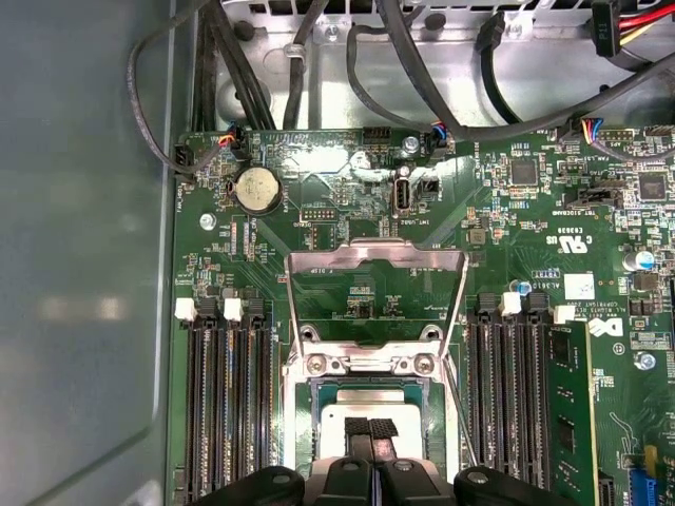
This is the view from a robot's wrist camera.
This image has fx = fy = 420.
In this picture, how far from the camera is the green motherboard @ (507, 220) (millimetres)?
~190 millimetres

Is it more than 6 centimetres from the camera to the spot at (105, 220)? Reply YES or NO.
YES

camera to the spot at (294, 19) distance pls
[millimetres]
~212 millimetres

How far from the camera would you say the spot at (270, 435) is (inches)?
~7.2 inches

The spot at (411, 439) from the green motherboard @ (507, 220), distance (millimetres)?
~105 millimetres

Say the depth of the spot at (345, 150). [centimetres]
~19.6 centimetres

